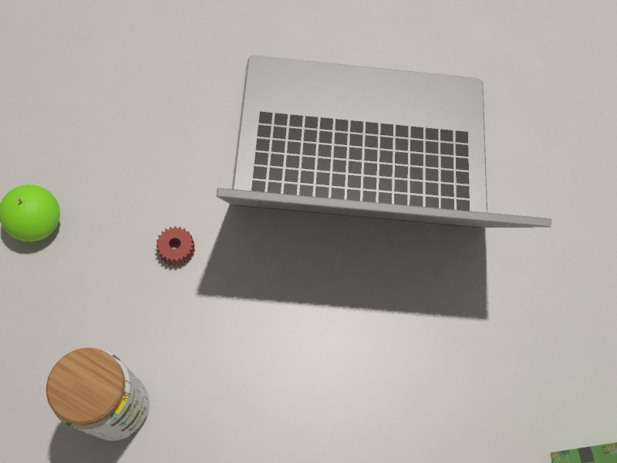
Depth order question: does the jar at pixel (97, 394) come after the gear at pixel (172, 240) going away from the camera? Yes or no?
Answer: No.
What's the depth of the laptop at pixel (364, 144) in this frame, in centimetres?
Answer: 83.8 cm.
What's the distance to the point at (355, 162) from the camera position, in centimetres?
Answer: Estimated at 82.7 cm.
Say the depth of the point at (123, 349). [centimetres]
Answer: Around 73.7 cm.
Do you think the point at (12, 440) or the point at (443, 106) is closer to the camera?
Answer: Looks like the point at (12, 440).
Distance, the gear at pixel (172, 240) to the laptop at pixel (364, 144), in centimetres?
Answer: Best guess: 26.2 cm.
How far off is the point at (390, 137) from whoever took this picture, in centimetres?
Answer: It's 84.4 cm away.
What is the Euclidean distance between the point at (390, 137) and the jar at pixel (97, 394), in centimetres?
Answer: Straight line: 46.5 cm.
